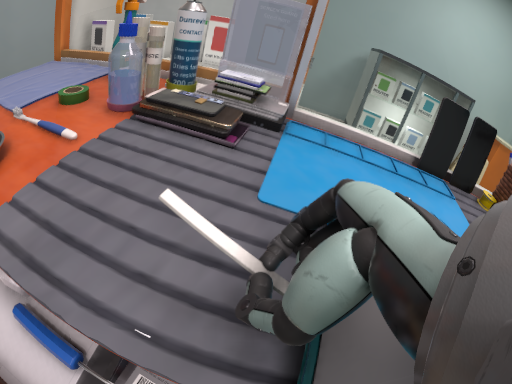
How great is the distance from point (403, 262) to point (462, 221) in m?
0.412

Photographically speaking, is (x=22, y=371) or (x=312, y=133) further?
(x=312, y=133)

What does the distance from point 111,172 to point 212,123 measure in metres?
0.150

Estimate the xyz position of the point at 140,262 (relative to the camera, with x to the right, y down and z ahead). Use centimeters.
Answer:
(-8.5, 5.2, 17.4)

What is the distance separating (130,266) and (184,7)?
1.355 feet

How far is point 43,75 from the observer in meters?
0.463

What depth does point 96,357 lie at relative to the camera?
0.168 metres

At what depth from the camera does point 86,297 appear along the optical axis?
0.462 feet

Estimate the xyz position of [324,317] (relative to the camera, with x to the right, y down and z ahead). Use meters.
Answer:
(0.022, 0.040, 0.075)

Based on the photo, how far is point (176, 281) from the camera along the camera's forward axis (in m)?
0.171

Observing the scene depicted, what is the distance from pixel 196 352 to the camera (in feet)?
0.446

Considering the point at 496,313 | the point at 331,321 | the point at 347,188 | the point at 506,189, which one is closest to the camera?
the point at 496,313

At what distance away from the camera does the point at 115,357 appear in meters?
0.204

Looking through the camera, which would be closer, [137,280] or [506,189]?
[137,280]

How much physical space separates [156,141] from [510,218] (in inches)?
13.27

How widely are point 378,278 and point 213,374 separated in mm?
120

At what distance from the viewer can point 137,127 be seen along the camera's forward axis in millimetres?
331

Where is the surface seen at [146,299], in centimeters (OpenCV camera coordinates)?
(-7.3, 7.2, 15.3)

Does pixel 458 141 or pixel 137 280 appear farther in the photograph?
pixel 458 141

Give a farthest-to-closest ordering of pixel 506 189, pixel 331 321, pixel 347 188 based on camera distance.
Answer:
pixel 506 189, pixel 347 188, pixel 331 321

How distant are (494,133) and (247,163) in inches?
20.87

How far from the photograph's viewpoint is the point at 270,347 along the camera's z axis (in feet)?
0.482

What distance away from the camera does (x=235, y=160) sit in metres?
0.316
